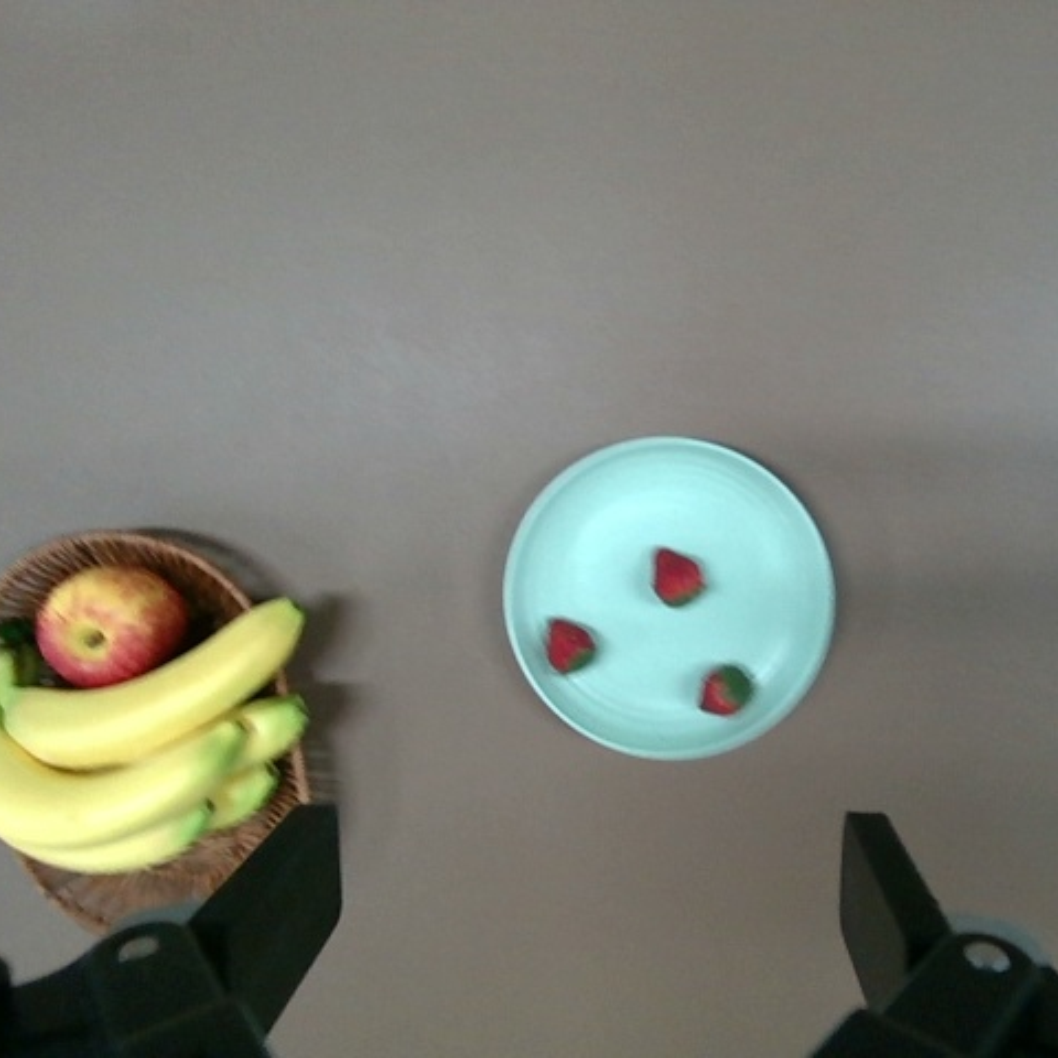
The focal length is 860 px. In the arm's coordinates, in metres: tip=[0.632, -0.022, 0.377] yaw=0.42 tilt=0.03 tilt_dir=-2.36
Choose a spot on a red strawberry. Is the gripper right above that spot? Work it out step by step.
Red strawberry: at (679, 585)
Spot straight below the gripper: (650, 577)
Offset right in the image ≈ 0.018 m
Offset up in the image ≈ -0.001 m
Image right, in the arm's axes = (cos(yaw), sin(yaw)) = (cos(0.42), sin(0.42)) = (0.913, 0.408)
Image up, in the arm's axes = (-sin(yaw), cos(yaw)) = (-0.408, 0.913)
Move = offset right × image right + offset up × image up = 0.018 × (0.913, 0.408) + (-0.001) × (-0.408, 0.913) = (0.017, 0.006) m
Target = tip + move = (0.632, -0.022) + (0.017, 0.006) = (0.649, -0.016) m
Distance to move = √(0.017² + 0.006²) = 0.018 m
Lined up (within 0.02 m)? 0.018 < 0.02, so yes
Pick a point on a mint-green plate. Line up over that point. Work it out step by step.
Mint-green plate: at (646, 494)
Spot straight below the gripper: (650, 577)
Offset right in the image ≈ -0.002 m
Offset up in the image ≈ 0.052 m
Image right, in the arm's axes = (cos(yaw), sin(yaw)) = (cos(0.42), sin(0.42)) = (0.913, 0.408)
Image up, in the arm's axes = (-sin(yaw), cos(yaw)) = (-0.408, 0.913)
Move = offset right × image right + offset up × image up = -0.002 × (0.913, 0.408) + 0.052 × (-0.408, 0.913) = (-0.023, 0.047) m
Target = tip + move = (0.632, -0.022) + (-0.023, 0.047) = (0.609, 0.025) m
Distance to move = √((-0.023)² + 0.047²) = 0.052 m
Lined up before the move (within 0.02 m)? 0.052 ≥ 0.02, so no
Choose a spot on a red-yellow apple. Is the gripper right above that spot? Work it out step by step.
Red-yellow apple: at (113, 622)
Spot straight below the gripper: (650, 577)
Offset right in the image ≈ -0.306 m
Offset up in the image ≈ -0.013 m
Image right, in the arm's axes = (cos(yaw), sin(yaw)) = (cos(0.42), sin(0.42)) = (0.913, 0.408)
Image up, in the arm's axes = (-sin(yaw), cos(yaw)) = (-0.408, 0.913)
Move = offset right × image right + offset up × image up = -0.306 × (0.913, 0.408) + (-0.013) × (-0.408, 0.913) = (-0.274, -0.137) m
Target = tip + move = (0.632, -0.022) + (-0.274, -0.137) = (0.358, -0.159) m
Distance to move = √((-0.274)² + (-0.137)²) = 0.306 m
Lined up (within 0.02 m)? 0.306 ≥ 0.02, so no
